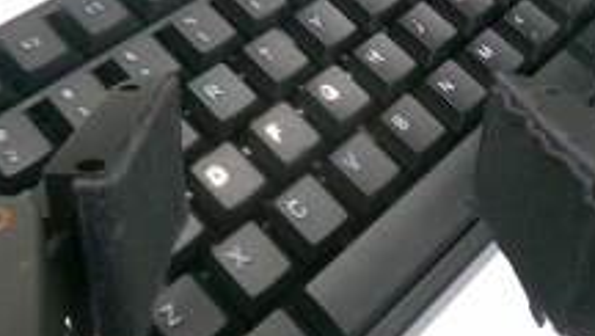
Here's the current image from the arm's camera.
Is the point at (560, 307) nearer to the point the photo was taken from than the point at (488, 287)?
yep
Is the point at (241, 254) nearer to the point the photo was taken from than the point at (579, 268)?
nope
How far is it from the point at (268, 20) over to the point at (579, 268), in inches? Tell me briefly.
I get 4.4 inches.
